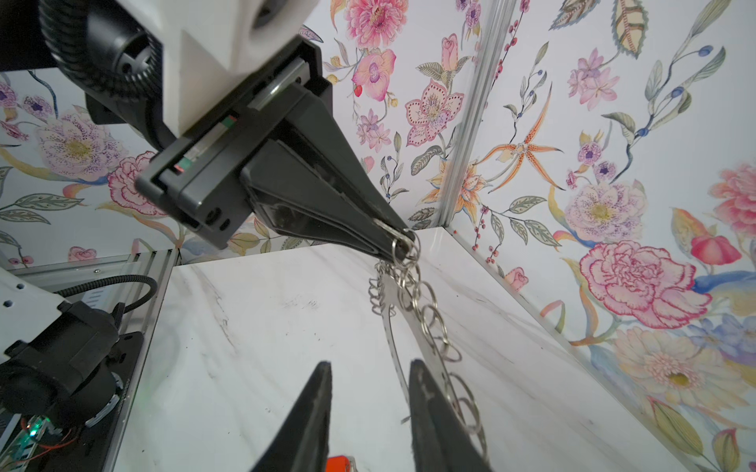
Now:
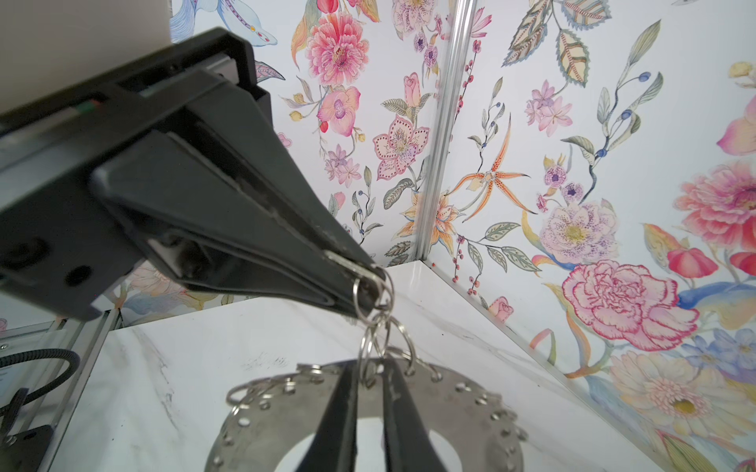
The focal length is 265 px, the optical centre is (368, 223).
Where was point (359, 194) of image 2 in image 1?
[388, 159]
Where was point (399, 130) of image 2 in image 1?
[432, 95]
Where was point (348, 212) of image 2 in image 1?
[376, 176]
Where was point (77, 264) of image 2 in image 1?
[225, 218]
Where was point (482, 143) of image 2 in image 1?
[518, 113]
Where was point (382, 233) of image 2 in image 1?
[407, 198]
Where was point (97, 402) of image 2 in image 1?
[172, 320]
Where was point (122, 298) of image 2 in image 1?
[181, 240]
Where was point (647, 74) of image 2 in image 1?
[709, 49]
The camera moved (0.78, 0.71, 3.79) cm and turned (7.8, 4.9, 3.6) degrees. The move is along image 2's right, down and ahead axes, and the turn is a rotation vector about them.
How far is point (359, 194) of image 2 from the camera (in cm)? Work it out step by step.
Same point in image 1: (388, 159)
Lens distortion: small
With the camera's turn undone = (388, 159) rotated by (-7.8, -4.9, -3.6) degrees = (362, 196)
Parallax in x = 362 − 359 = 3 px, too small to triangulate
Estimated depth ≈ 67.9 cm
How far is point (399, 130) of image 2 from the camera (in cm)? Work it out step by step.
Same point in image 1: (432, 95)
Lens distortion: small, but non-square pixels can throw off triangulation
Estimated depth ≈ 66.2 cm
